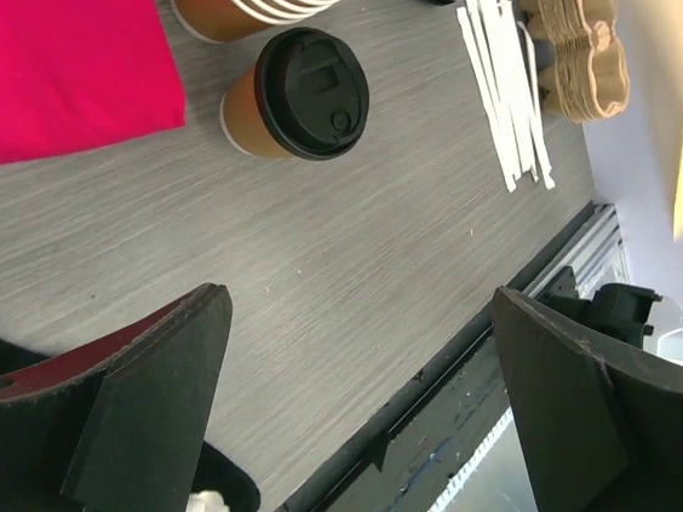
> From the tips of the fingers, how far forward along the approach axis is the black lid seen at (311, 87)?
18.9 cm
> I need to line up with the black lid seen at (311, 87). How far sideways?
3.3 cm to the left
